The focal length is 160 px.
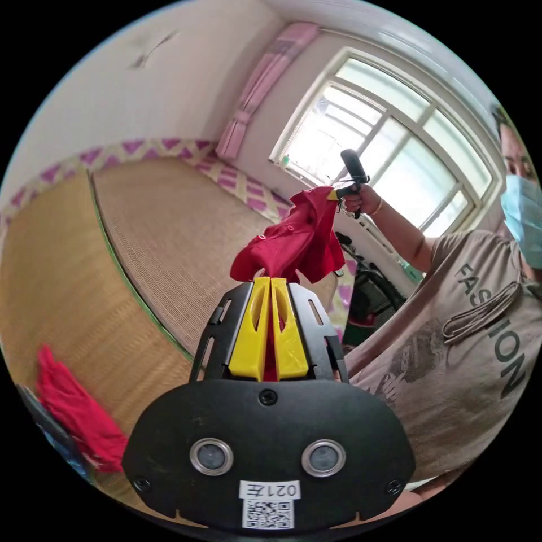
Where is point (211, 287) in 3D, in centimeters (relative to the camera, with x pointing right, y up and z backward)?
(-26.5, -4.9, -66.0)

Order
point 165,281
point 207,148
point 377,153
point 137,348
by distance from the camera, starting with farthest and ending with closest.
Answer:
point 207,148 → point 377,153 → point 165,281 → point 137,348

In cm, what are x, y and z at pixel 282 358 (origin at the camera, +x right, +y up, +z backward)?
(0.4, -3.8, -6.7)

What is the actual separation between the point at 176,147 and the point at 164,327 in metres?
2.00

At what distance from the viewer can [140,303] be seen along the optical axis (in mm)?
456

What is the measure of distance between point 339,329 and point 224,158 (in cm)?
239.3

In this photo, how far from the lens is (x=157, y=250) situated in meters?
0.63

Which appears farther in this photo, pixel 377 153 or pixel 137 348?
pixel 377 153

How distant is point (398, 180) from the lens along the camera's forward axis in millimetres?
1235

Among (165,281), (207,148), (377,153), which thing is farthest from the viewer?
(207,148)

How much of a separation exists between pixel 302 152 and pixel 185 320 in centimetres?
204.7

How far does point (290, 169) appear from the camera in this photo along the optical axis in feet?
5.40

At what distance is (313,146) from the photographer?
145.6 centimetres

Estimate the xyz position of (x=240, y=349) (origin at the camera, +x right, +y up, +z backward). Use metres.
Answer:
(-0.015, -0.035, -0.070)

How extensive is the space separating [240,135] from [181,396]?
2.29 metres

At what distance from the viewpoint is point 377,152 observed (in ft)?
3.88

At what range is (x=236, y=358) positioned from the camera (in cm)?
6.6

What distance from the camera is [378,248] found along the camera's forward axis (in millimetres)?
1568

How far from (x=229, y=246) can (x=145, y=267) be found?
17.89 inches

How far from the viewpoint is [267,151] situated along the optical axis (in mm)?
1559

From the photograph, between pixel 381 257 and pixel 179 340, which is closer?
pixel 179 340

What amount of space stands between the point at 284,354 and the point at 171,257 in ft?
2.49
